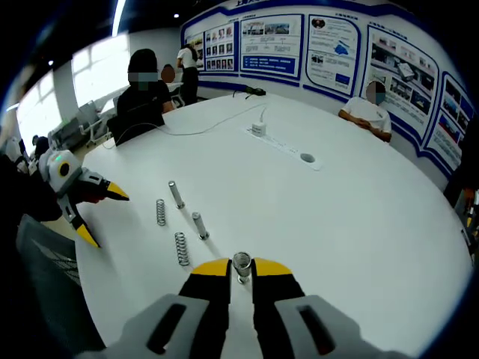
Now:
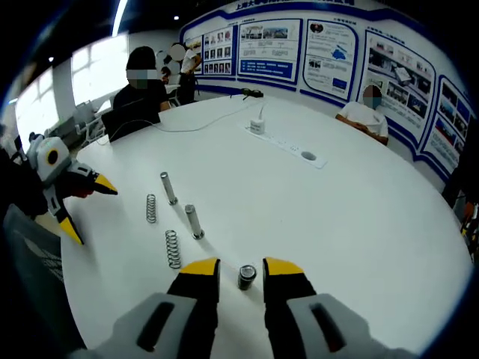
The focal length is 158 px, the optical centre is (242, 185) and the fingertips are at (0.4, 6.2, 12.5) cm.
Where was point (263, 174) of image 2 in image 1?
[263, 178]
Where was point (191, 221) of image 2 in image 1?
[198, 225]
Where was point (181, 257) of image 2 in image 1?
[190, 255]
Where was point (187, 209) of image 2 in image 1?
[194, 215]
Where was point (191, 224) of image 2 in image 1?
[197, 228]
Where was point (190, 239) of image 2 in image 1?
[197, 240]
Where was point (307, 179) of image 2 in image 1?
[305, 182]
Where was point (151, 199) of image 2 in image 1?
[160, 203]
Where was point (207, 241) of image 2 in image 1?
[212, 241]
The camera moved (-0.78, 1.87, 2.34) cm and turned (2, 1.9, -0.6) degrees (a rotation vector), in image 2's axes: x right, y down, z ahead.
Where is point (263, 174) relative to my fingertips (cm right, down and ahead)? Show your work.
In image 1: (263, 178)
Lens distortion: small
With the camera's turn undone = (263, 178) rotated by (-2, -1.9, 0.6) degrees = (258, 184)
Parallax in y = 184 - 174 = 10 px
Pixels from centre = 184 - 185 = -1 px
Depth = (focal length * move down - pixels from centre * move ahead) / parallax = (158 * 1.87 - (-1) * 2.34) / 10 = (295.46 - (-2.34)) / 10 = 297.8 / 10 = 29.8 cm
Right of the camera ~ 4.1 cm
Down from the camera ~ -2.0 cm
Offset = (right, down, depth) - fingertips = (4.1, -2.0, 29.8) - (0.4, 6.2, 12.5) = (3.7, -8.2, 17.3) cm
Between the fingers? no
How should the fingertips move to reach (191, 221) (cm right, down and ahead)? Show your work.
In image 1: (198, 225)
Lens distortion: too large to triangulate
Estimated depth ~ 17.2 cm
Right of the camera ~ -5.8 cm
Down from the camera ~ 4.1 cm
Offset = (right, down, depth) - fingertips = (-5.8, 4.1, 17.2) - (0.4, 6.2, 12.5) = (-6.2, -2.1, 4.7) cm
Between the fingers? no
